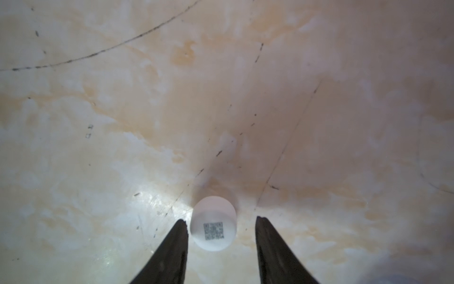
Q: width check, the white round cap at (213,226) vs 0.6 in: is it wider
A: yes
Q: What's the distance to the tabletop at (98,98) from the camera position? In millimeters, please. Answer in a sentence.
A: The depth of the tabletop at (98,98) is 93 mm.
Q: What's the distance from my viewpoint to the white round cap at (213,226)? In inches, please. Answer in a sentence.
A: Relative to the camera, the white round cap at (213,226) sits at a depth of 3.8 in.
